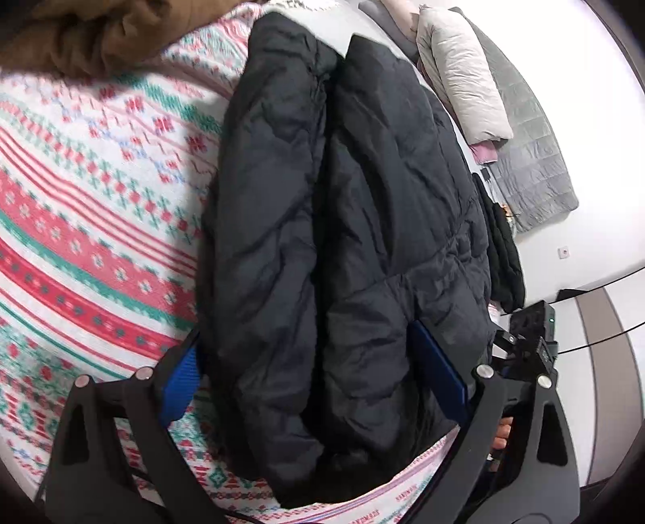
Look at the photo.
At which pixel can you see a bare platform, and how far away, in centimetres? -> This photo doesn't show any bare platform.
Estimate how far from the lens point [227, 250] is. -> In camera coordinates, point [227, 250] has a depth of 9.0 centimetres.
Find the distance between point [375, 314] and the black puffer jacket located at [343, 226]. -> Taking depth into account, point [375, 314] and the black puffer jacket located at [343, 226] are 4.0 centimetres apart.
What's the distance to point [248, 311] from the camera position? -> The z-distance from the camera to point [248, 311] is 8.8 centimetres.
